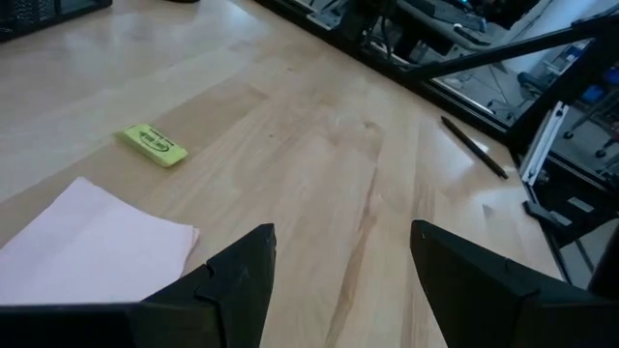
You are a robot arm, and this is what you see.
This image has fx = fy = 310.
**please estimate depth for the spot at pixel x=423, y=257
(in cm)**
9.5 cm

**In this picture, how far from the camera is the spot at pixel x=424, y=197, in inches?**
12.9 in

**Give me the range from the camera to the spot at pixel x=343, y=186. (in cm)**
28.8 cm

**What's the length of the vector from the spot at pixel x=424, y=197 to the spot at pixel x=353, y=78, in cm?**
24.6 cm

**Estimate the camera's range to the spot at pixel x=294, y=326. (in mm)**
176 mm

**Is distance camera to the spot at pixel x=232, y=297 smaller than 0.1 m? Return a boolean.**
True

